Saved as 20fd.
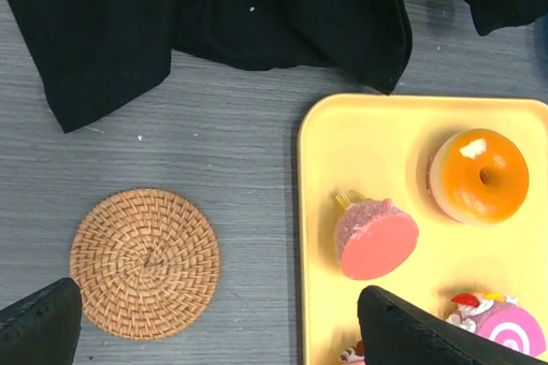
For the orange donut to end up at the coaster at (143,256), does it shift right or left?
left
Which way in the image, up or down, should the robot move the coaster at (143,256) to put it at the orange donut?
up
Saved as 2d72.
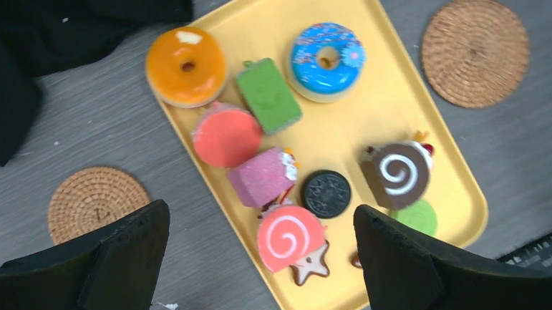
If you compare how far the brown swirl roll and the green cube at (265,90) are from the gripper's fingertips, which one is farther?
brown swirl roll
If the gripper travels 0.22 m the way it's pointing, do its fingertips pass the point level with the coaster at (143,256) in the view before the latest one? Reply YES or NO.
YES
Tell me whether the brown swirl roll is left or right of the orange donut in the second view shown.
right
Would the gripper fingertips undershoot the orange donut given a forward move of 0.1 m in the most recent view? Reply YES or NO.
YES
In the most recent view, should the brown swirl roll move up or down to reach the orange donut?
up
